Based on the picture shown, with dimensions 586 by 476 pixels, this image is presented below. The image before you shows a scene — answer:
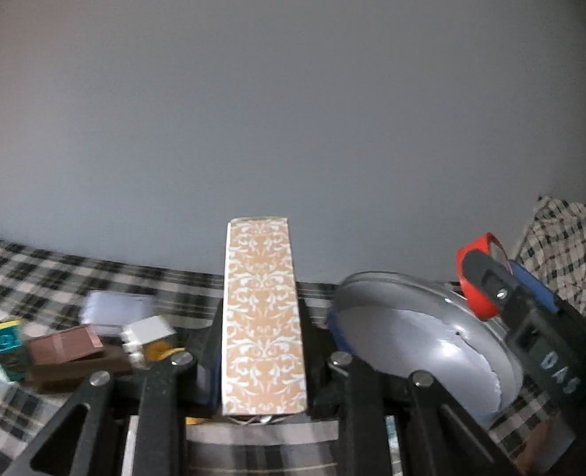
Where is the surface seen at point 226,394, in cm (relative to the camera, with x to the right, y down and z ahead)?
(-1.9, 4.8, 7.1)

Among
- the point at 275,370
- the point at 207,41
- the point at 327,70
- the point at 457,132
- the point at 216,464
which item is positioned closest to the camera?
the point at 275,370

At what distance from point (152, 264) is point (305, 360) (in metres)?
0.375

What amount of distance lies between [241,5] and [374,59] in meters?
0.212

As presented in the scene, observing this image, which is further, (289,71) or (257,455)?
(289,71)

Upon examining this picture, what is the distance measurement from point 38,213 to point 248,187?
0.362 metres

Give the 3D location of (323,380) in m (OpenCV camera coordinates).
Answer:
(0.011, 0.046, 0.080)

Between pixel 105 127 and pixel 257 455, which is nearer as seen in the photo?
pixel 257 455

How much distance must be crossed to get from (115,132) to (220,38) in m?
0.195

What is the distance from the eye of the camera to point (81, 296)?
26.2cm

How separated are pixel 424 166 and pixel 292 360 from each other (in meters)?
0.457

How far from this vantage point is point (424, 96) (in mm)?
379

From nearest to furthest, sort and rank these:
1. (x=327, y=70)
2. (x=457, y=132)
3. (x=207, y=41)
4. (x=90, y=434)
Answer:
(x=90, y=434)
(x=207, y=41)
(x=327, y=70)
(x=457, y=132)

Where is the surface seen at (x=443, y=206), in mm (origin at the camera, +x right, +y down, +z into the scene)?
(302, -61, 481)

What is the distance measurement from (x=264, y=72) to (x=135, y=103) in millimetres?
182

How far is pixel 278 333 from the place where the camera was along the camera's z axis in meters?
0.085

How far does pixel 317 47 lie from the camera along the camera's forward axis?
0.316 metres

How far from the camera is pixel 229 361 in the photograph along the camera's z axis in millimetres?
78

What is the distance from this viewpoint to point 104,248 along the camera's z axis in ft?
1.162

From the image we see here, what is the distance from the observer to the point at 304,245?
438 millimetres

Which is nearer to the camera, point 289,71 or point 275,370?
point 275,370

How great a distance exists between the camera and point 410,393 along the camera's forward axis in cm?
7.0

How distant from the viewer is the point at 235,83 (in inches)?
12.42
